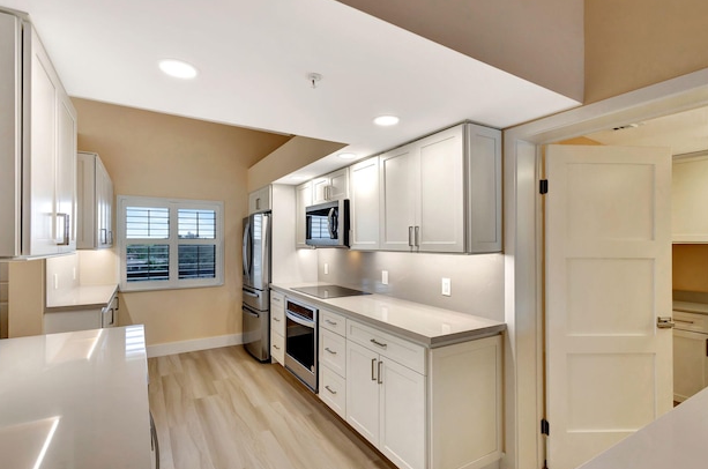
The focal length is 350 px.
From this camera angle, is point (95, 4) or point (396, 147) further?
point (396, 147)

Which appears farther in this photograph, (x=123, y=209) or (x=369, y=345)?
(x=123, y=209)

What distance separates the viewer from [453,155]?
2.17 meters

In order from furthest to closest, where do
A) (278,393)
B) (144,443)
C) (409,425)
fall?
(278,393) > (409,425) > (144,443)

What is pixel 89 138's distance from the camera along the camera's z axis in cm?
409

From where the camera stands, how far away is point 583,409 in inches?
86.7

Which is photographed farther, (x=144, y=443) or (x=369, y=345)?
(x=369, y=345)

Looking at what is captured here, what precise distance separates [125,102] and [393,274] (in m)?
2.35

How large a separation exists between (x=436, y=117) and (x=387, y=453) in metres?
2.09

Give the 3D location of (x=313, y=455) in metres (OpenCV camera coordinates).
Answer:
(-0.28, 1.51, 2.39)

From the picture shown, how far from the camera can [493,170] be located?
7.22 feet

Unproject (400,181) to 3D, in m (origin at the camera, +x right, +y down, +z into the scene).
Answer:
(0.35, -0.40, 2.61)

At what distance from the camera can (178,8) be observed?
3.36 feet

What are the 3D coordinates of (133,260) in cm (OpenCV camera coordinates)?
(-275, 32, 433)

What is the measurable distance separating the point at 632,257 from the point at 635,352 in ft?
1.94

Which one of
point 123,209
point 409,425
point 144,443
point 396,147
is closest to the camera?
point 144,443

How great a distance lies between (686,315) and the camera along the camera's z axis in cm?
298

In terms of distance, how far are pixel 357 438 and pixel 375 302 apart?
1.02 metres

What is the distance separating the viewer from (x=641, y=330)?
218cm

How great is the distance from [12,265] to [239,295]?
279 centimetres

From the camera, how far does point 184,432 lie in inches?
105

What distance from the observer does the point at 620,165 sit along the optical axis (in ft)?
7.25

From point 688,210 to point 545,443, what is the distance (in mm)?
2426
